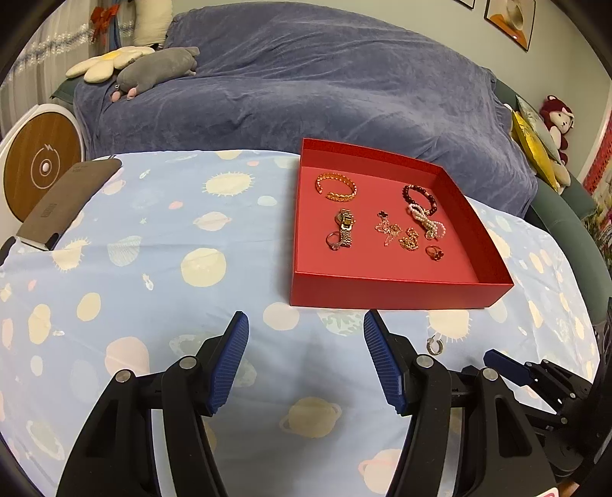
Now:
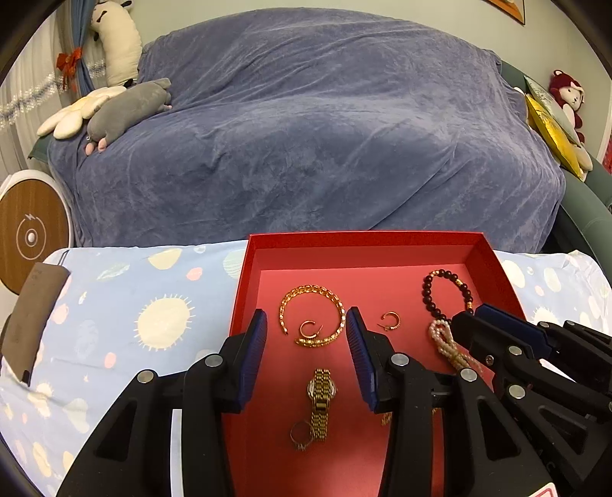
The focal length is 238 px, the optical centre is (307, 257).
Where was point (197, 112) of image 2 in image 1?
[225, 80]
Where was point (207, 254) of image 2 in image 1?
[261, 155]
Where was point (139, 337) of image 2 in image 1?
[207, 192]
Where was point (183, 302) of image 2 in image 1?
[246, 175]
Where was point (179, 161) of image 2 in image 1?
[208, 115]
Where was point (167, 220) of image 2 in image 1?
hidden
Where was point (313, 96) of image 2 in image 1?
[326, 84]
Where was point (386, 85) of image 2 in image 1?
[388, 85]
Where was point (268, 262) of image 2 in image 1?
[308, 160]
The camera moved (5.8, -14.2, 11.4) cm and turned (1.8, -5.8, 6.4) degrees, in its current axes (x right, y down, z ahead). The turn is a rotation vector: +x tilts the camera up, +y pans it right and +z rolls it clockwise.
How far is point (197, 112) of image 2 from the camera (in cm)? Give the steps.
Same point in image 1: (225, 80)
Lens distortion: too large to triangulate
Depth by eye ≈ 67.0 cm
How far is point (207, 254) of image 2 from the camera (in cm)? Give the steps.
Same point in image 1: (261, 155)
Lens distortion: too large to triangulate
Depth by eye ≈ 24.9 cm
